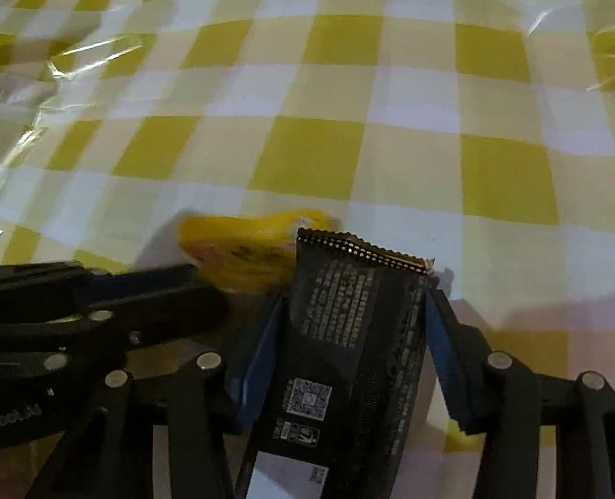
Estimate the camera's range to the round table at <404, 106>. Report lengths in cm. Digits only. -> 18.4
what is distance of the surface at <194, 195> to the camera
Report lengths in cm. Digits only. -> 18.4
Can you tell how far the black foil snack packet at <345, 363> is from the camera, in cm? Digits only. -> 10.7
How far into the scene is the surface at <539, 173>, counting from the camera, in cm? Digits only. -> 15.0
